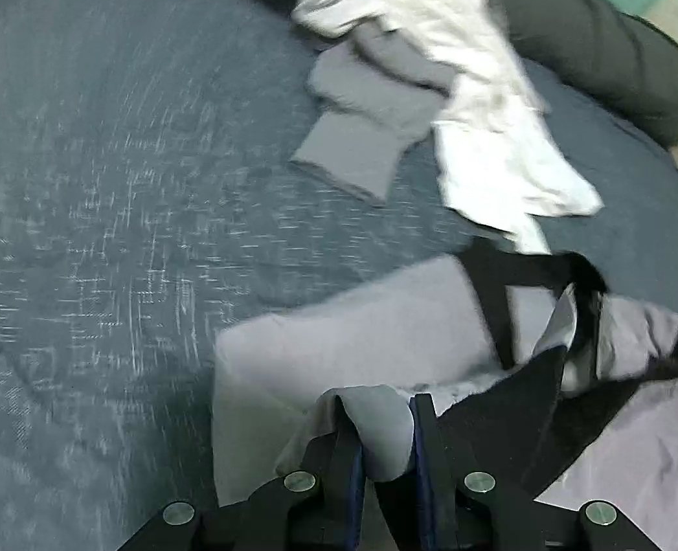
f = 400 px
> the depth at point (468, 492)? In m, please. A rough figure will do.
0.07
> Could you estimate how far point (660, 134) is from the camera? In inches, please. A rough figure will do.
29
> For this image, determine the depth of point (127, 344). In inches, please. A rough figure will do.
8
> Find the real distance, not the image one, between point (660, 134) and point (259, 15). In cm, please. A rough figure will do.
98
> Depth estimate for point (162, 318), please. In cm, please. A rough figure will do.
20
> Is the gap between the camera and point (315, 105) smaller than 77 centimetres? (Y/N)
Y
